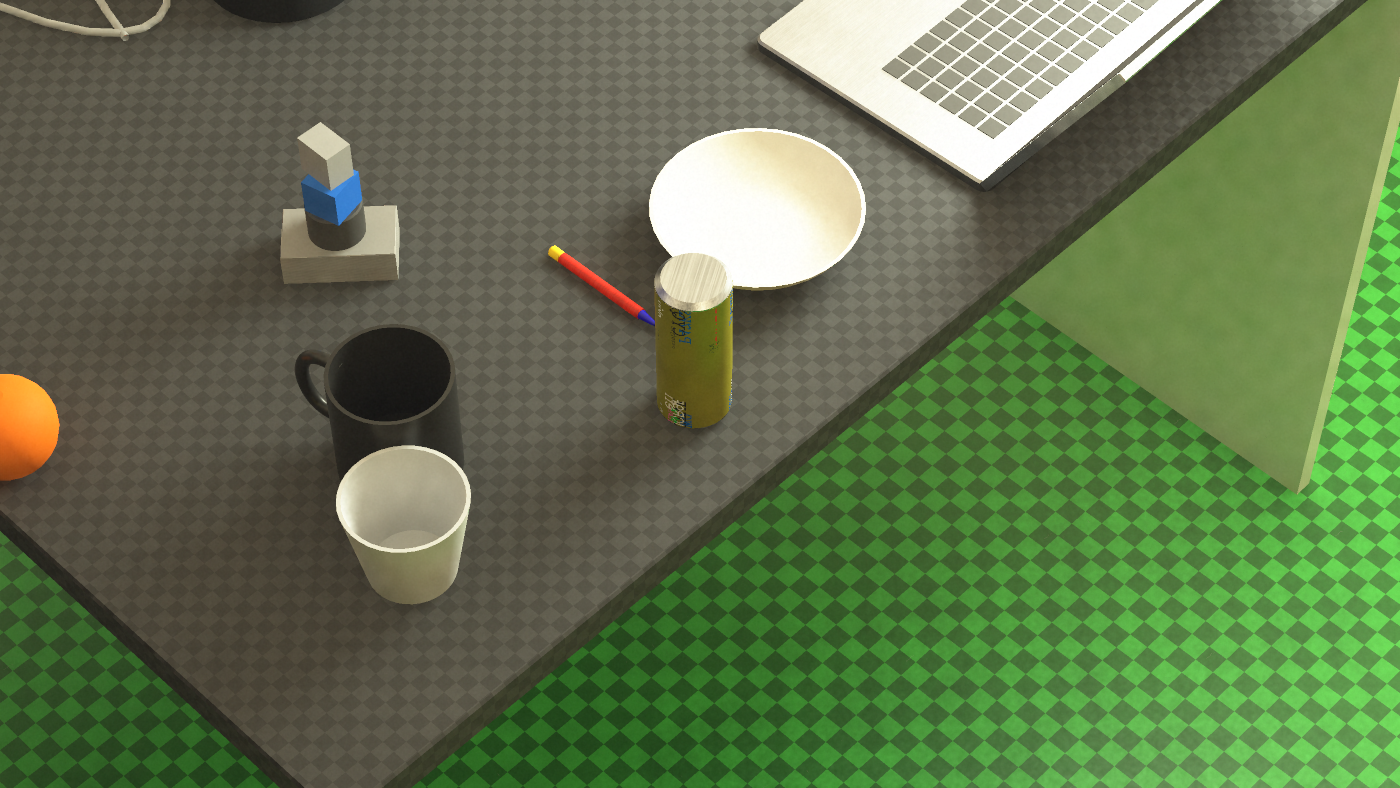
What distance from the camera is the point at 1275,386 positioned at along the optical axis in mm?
2934

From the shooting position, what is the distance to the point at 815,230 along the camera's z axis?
2.235 metres

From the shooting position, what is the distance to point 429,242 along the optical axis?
223.4cm

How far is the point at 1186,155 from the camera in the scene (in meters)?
2.829

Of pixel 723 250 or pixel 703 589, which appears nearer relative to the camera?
pixel 723 250

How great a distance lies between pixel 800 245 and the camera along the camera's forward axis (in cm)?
222.6

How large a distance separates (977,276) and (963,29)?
0.247 metres

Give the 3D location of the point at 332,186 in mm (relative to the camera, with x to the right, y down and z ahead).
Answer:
(-261, -147, 2143)

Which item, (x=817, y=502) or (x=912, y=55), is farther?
(x=817, y=502)

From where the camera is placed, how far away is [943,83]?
7.611 feet

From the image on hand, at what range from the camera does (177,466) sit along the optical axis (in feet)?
6.895

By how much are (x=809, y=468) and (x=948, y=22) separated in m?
0.768

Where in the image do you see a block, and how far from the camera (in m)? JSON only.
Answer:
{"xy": [325, 156], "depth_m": 2.123}

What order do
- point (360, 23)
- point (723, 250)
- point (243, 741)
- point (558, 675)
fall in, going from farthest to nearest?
point (558, 675), point (360, 23), point (723, 250), point (243, 741)

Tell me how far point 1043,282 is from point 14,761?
1136 millimetres

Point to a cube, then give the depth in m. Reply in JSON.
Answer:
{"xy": [332, 200], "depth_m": 2.145}

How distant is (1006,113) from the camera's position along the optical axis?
2299 millimetres

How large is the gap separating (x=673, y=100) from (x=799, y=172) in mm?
132

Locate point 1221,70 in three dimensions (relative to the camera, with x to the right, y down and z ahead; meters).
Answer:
(0.405, -0.251, 2.346)
